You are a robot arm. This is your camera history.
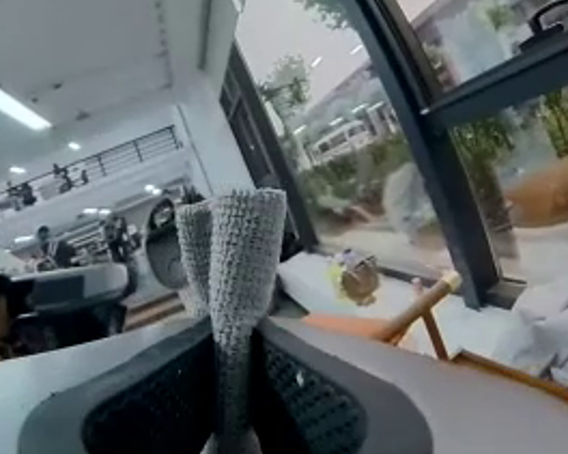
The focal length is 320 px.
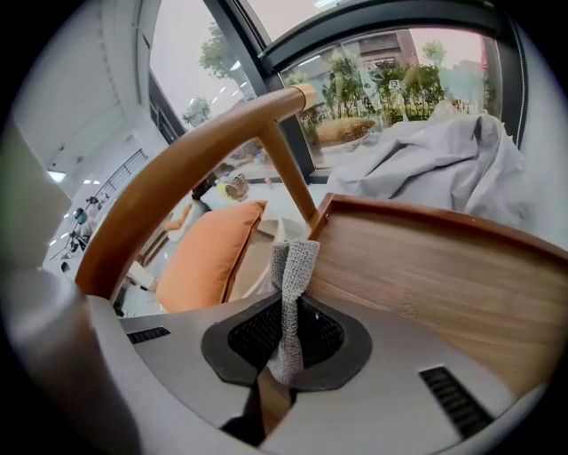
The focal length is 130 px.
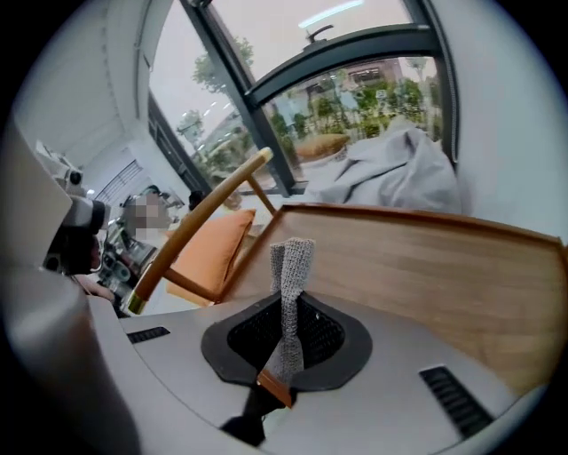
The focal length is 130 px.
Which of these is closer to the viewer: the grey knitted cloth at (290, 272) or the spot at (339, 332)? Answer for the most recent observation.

spot at (339, 332)

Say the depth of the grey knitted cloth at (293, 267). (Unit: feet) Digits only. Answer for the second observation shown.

0.3

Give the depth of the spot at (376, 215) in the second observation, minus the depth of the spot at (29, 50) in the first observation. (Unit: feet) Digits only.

-6.0

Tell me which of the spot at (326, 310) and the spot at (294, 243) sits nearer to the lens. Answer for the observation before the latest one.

spot at (326, 310)

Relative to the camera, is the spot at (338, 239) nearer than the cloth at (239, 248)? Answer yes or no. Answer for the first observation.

No.

